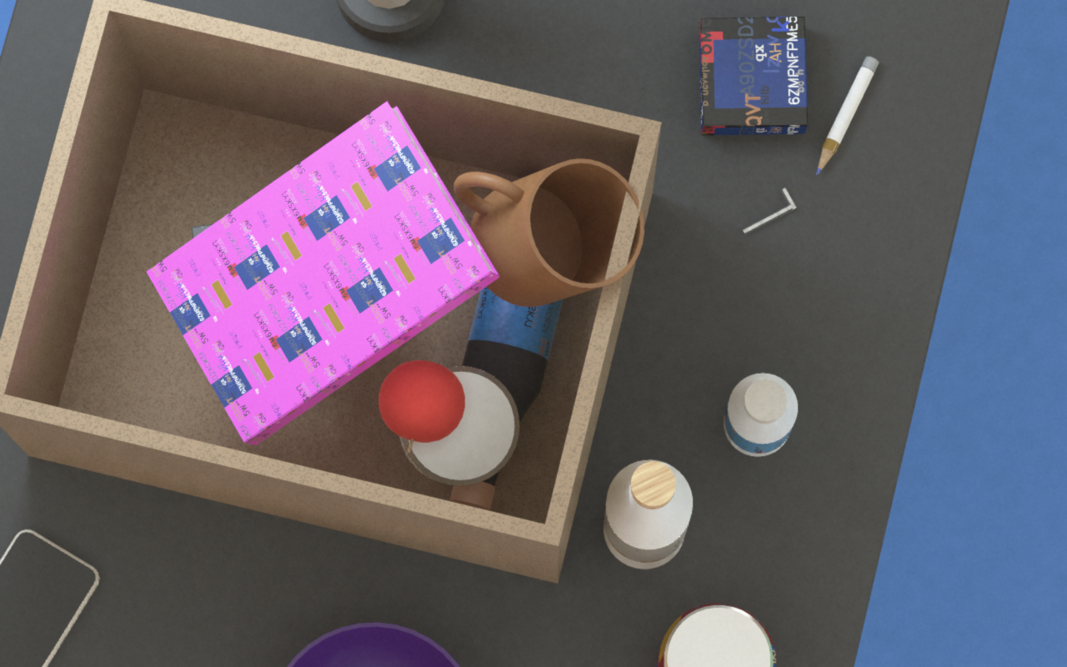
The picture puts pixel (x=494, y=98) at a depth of 2.46 m.
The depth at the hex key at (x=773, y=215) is 2.66 m.
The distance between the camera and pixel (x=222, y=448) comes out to 2.42 m.
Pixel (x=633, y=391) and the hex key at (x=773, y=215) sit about 0.17 m from each other.
